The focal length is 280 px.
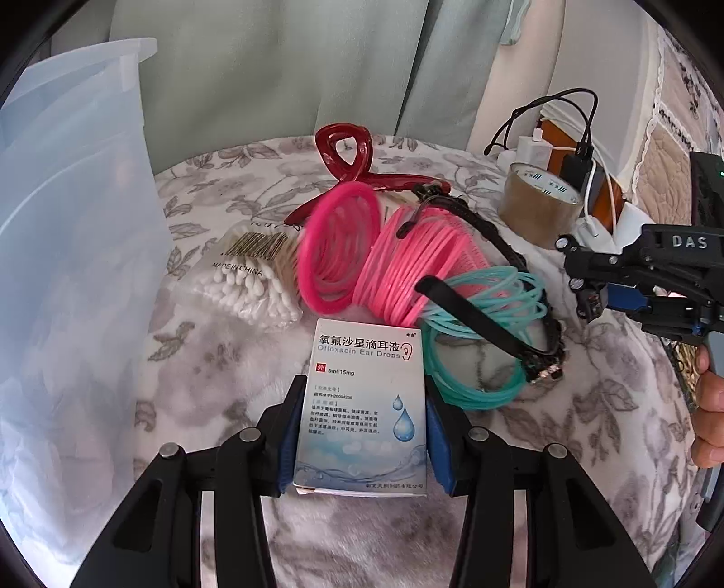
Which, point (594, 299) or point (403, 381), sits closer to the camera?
point (403, 381)

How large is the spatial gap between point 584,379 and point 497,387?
3.03 inches

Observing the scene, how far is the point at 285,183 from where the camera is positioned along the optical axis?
24.5 centimetres

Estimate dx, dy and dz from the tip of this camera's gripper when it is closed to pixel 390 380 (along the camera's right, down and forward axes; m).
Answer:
(0.012, -0.008, -0.026)

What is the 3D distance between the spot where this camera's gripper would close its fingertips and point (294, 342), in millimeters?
42

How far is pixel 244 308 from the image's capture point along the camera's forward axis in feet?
0.444

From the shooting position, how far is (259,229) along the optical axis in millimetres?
162

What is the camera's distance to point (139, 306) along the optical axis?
13.0cm

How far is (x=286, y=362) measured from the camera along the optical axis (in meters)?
0.136

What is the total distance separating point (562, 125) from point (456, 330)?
1.228 feet

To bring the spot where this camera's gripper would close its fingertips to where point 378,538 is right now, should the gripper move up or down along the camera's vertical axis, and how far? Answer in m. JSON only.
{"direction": "down", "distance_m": 0.062}

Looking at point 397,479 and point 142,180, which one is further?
point 142,180

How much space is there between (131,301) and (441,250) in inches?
6.60

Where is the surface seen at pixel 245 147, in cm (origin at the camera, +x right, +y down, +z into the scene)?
(-14.5, -20.4, 28.2)

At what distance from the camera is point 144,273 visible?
13.6 centimetres

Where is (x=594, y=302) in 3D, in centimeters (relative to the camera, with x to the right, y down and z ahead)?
(14.7, -0.5, 12.9)

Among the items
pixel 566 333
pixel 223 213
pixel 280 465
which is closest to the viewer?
pixel 280 465

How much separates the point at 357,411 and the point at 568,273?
0.161 m

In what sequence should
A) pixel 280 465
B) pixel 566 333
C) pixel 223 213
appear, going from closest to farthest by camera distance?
pixel 280 465, pixel 566 333, pixel 223 213

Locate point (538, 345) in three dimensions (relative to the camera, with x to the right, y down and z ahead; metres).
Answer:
(0.115, 0.022, 0.152)

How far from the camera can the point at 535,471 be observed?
0.062 m

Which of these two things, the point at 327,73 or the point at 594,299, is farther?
the point at 327,73

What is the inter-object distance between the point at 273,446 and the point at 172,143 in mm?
365

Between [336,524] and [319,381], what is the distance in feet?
0.212

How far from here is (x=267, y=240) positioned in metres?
0.153

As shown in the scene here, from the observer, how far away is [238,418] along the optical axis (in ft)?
0.381

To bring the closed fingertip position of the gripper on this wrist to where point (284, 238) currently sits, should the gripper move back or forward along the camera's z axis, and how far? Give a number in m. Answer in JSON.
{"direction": "forward", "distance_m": 0.026}
